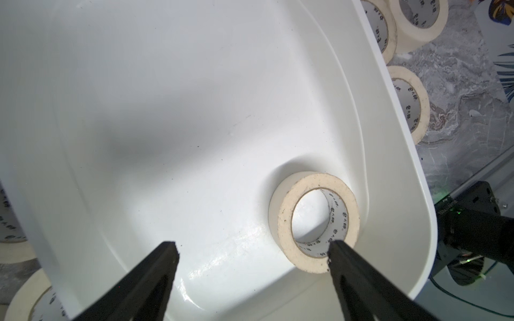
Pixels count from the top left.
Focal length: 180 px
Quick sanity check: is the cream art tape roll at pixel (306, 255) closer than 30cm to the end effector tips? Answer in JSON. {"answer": true}
